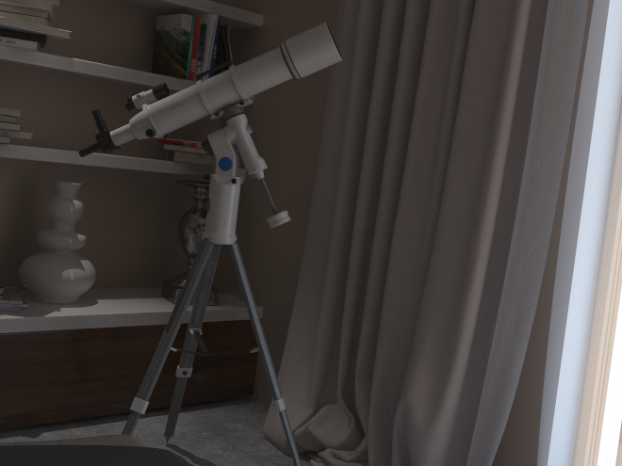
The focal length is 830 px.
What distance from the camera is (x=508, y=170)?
7.94ft

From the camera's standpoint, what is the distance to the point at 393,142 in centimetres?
267

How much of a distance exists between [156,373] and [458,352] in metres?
0.85

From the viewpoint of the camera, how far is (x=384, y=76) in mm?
2743

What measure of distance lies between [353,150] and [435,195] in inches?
16.9

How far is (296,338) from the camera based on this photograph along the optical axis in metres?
3.00

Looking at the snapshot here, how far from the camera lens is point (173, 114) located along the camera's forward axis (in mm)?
2405

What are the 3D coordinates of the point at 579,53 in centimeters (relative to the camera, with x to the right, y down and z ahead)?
(75, -50, 225)

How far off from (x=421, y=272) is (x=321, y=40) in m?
0.77

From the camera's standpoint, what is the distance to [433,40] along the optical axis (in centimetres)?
257

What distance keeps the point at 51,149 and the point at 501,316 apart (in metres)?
1.67

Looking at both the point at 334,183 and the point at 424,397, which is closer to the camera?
the point at 424,397

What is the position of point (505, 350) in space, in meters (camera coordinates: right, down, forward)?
(0.55, 0.34, 2.34)

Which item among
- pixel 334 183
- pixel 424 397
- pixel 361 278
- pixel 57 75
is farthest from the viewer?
pixel 57 75

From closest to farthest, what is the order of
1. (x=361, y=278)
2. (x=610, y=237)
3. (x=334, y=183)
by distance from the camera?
(x=610, y=237)
(x=361, y=278)
(x=334, y=183)

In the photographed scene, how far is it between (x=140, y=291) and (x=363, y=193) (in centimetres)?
119

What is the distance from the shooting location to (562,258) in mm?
2340

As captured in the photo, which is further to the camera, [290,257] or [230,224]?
[290,257]

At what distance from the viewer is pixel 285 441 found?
9.32 feet

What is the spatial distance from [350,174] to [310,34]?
65cm

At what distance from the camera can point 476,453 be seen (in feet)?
7.87

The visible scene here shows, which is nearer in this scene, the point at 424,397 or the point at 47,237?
the point at 424,397

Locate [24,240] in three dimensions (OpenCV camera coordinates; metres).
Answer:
(-1.07, 0.03, 3.20)
